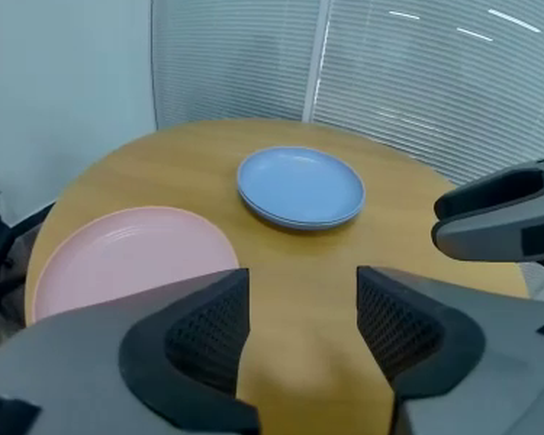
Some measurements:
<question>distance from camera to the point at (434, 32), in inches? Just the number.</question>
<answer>19</answer>
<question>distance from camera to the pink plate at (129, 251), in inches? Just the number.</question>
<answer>12</answer>
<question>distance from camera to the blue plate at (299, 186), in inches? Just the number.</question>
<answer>19</answer>
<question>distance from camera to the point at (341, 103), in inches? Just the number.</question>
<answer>32</answer>
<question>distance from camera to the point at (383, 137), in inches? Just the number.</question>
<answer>31</answer>
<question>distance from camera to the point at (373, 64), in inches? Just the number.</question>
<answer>26</answer>
